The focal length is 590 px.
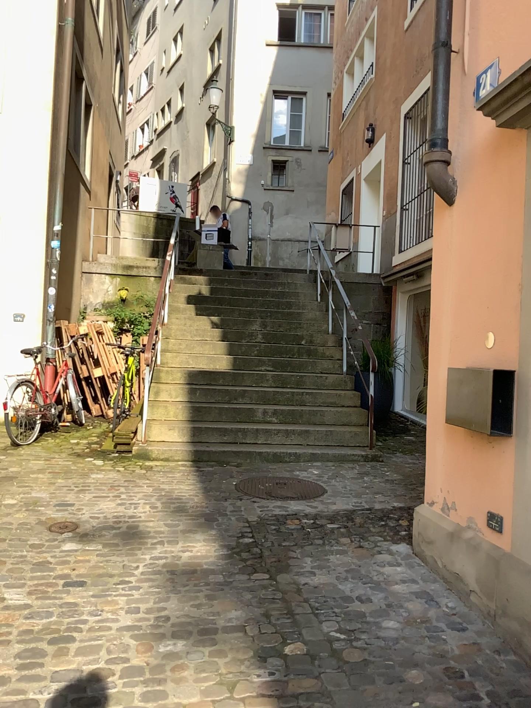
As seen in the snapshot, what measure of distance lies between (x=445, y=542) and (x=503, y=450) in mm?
673

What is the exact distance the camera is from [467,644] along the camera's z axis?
239cm

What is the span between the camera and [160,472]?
15.8 ft

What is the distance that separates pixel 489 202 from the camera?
9.12 ft

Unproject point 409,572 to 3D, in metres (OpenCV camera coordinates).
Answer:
(0.75, 1.15, 3.07)

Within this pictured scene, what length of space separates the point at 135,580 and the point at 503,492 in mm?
1779

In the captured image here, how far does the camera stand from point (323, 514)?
12.9 ft

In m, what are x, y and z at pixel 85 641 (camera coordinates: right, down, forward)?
(-0.72, 1.15, 2.34)

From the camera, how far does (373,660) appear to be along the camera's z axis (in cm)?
227

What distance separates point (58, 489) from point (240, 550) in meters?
1.72

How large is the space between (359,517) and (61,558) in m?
1.87

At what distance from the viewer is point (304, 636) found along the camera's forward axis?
2.43 metres

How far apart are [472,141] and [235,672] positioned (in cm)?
261

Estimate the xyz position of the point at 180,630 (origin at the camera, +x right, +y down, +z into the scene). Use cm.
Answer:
(-36, 116, 244)

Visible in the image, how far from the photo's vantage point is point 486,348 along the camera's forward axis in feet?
9.12

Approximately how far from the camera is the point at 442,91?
10.7 ft

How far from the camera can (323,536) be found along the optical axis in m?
3.54
